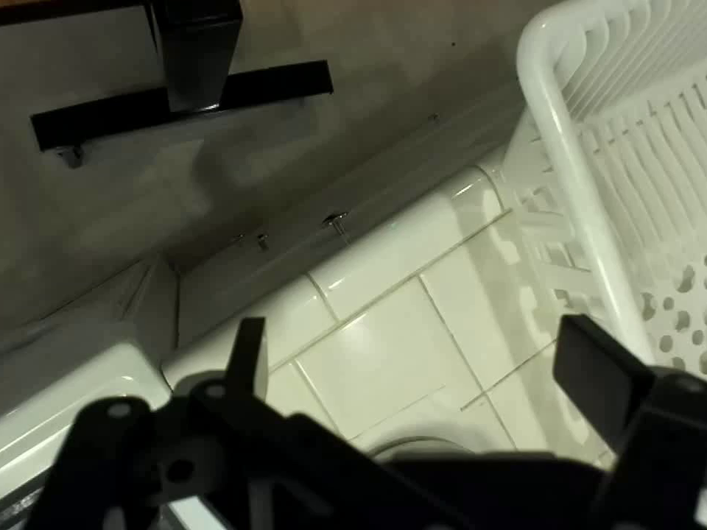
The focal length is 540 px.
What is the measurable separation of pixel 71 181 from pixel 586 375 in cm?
127.9

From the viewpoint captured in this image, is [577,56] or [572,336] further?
[577,56]

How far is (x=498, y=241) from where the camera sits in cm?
42.4

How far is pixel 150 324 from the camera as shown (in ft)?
1.36

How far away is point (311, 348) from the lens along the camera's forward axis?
1.269 feet

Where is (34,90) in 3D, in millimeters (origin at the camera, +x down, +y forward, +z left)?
(-381, 1131, 692)

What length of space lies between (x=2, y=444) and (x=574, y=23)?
1.386 feet

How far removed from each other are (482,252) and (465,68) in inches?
37.95

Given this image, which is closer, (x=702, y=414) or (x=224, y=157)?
(x=702, y=414)

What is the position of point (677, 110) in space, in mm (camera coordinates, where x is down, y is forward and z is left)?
(-126, 460, -261)

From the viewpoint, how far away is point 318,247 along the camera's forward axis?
444 mm

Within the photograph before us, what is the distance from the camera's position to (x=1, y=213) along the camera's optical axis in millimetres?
1154

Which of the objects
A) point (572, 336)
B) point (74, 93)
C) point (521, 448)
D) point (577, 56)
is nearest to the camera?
point (572, 336)

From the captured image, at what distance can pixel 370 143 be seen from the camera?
1214mm

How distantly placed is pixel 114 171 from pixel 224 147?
0.845ft

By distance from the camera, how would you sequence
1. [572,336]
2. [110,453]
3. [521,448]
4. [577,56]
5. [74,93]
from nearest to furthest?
1. [110,453]
2. [572,336]
3. [577,56]
4. [521,448]
5. [74,93]

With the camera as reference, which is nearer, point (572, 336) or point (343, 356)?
point (572, 336)

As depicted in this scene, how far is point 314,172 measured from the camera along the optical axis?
1186 millimetres

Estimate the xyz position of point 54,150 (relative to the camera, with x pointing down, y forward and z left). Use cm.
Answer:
(-24.5, 111.5, 64.1)

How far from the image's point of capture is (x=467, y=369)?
42.4 cm

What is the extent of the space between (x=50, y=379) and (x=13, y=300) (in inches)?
39.46

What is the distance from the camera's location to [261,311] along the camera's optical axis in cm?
37.5

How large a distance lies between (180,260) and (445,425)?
3.152 ft
